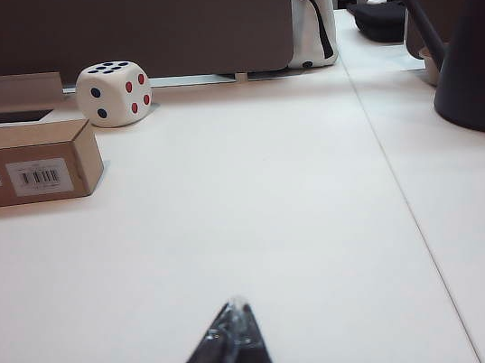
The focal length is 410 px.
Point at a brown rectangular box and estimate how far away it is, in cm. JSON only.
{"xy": [38, 162], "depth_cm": 42.9}
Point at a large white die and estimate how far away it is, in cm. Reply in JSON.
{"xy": [112, 89], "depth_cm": 58.9}
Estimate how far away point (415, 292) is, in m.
0.299
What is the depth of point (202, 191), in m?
0.442
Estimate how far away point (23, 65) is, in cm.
75.3
